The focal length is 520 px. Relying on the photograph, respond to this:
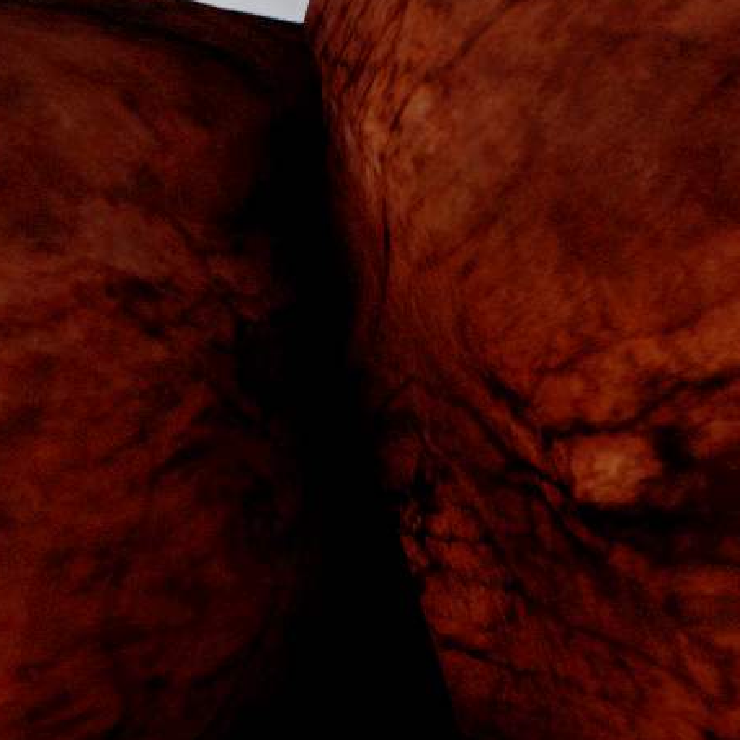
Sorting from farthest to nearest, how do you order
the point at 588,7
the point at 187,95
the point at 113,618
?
the point at 187,95, the point at 113,618, the point at 588,7

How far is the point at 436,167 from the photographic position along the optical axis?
3780 mm

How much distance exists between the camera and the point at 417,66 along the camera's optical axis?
391cm

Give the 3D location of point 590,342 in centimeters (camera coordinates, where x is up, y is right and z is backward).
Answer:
(17, 135, -311)

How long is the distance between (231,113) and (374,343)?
8.72ft

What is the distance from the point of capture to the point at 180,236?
14.7 ft

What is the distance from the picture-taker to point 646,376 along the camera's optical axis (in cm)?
291

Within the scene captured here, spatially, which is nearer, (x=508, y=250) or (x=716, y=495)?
(x=716, y=495)

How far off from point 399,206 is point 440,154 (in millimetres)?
521

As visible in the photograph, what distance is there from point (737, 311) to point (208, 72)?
478 centimetres

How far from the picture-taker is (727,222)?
268 centimetres

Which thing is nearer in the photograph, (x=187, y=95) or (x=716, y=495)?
(x=716, y=495)

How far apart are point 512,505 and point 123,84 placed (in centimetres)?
469

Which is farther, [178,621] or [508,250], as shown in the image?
[178,621]

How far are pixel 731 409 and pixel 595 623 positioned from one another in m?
2.06

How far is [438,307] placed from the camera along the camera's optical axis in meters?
4.22

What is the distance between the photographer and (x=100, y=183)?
3.85 metres

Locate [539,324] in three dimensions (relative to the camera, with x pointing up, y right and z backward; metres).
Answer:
(0.30, 1.11, -3.33)

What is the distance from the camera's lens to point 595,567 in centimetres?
365

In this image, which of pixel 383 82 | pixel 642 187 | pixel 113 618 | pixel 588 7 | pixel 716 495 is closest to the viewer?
pixel 716 495

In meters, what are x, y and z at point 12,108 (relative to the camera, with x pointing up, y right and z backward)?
(1.86, -2.53, -3.83)

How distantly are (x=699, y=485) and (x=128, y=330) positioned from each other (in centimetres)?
394

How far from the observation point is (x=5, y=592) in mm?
3529
